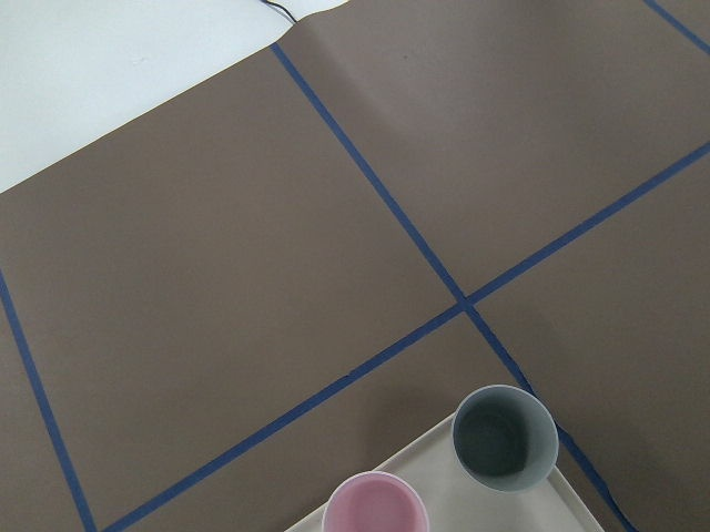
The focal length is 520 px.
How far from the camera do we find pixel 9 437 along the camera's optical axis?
496 mm

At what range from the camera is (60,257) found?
0.558 m

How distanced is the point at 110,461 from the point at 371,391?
0.252m

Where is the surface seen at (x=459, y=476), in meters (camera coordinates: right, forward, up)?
(0.090, 0.447, -0.180)

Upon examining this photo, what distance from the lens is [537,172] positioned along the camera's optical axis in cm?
54.1

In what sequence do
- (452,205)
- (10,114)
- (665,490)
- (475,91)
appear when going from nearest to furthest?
(665,490) → (452,205) → (475,91) → (10,114)

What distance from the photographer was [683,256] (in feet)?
1.624

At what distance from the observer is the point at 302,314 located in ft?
1.677

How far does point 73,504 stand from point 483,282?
0.434m

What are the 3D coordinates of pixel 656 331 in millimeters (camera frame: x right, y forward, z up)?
(276, 474, -58)

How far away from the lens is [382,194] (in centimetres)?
54.8

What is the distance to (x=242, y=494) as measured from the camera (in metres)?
0.459

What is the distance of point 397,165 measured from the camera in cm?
55.9

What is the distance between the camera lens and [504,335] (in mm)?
486

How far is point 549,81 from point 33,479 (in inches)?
26.24

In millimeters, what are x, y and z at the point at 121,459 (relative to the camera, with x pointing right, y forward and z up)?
(-218, 479, -177)

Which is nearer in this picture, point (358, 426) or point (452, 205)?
point (358, 426)

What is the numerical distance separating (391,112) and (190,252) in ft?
0.886

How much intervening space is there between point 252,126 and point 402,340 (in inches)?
11.84

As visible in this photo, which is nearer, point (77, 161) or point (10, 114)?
point (77, 161)

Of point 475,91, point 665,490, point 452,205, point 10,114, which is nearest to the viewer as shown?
point 665,490

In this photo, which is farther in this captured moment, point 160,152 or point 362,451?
point 160,152

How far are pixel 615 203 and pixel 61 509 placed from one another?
605 millimetres
